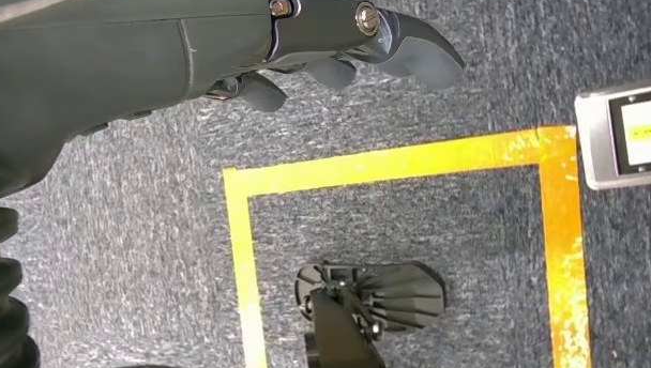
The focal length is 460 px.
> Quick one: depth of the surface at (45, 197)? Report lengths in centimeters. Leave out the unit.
100.6
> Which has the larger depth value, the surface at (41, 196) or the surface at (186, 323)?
surface at (41, 196)
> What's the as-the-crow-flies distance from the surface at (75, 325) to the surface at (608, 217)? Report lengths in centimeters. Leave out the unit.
102.8
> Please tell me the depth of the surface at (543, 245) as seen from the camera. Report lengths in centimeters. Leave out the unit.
58.6
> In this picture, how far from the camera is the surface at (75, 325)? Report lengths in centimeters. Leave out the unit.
99.5
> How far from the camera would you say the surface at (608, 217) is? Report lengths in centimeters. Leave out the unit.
55.3
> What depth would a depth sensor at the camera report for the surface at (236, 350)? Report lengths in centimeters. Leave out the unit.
81.3
